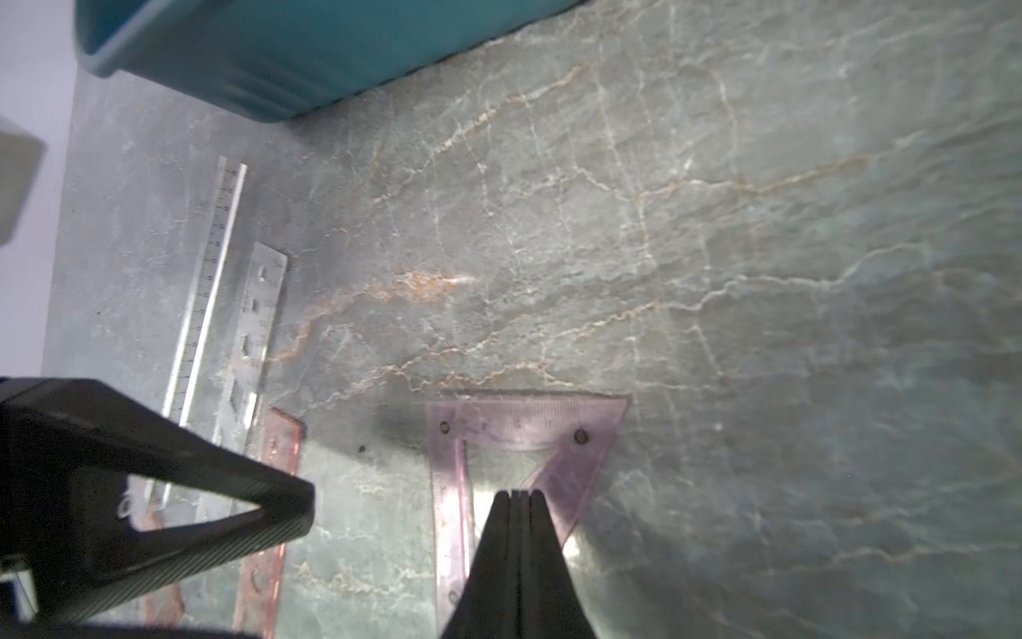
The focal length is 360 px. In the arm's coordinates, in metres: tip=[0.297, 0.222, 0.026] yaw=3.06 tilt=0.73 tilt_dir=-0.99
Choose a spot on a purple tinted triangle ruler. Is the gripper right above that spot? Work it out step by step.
Purple tinted triangle ruler: pixel (573, 424)
Going straight down, the gripper lands at: (539, 495)
Error right in the image ≈ 0.010 m
Error up in the image ≈ 0.021 m
Image right, in the arm's axes = (cos(yaw), sin(yaw)) = (cos(3.06), sin(3.06)) = (-0.997, 0.082)
Image up, in the arm's axes = (-sin(yaw), cos(yaw)) = (-0.082, -0.997)
Move = error right * image right + error up * image up = 0.010 * (-0.997, 0.082) + 0.021 * (-0.082, -0.997) = (-0.012, -0.020) m
Goal = tip + move = (0.297, 0.222) + (-0.012, -0.020) = (0.285, 0.202) m
Length of the move = sqrt((-0.012)^2 + (-0.020)^2) = 0.023 m
Lined up (within 0.02 m)? 0.023 >= 0.02, so no
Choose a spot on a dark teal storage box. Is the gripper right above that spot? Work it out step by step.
Dark teal storage box: pixel (271, 58)
Going straight down, the gripper lands at: (539, 495)
Error right in the image ≈ -0.090 m
Error up in the image ≈ 0.138 m
Image right, in the arm's axes = (cos(yaw), sin(yaw)) = (cos(3.06), sin(3.06)) = (-0.997, 0.082)
Image up, in the arm's axes = (-sin(yaw), cos(yaw)) = (-0.082, -0.997)
Move = error right * image right + error up * image up = -0.090 * (-0.997, 0.082) + 0.138 * (-0.082, -0.997) = (0.078, -0.145) m
Goal = tip + move = (0.297, 0.222) + (0.078, -0.145) = (0.375, 0.077) m
Length of the move = sqrt(0.078^2 + (-0.145)^2) = 0.165 m
Lined up (within 0.02 m)? 0.165 >= 0.02, so no
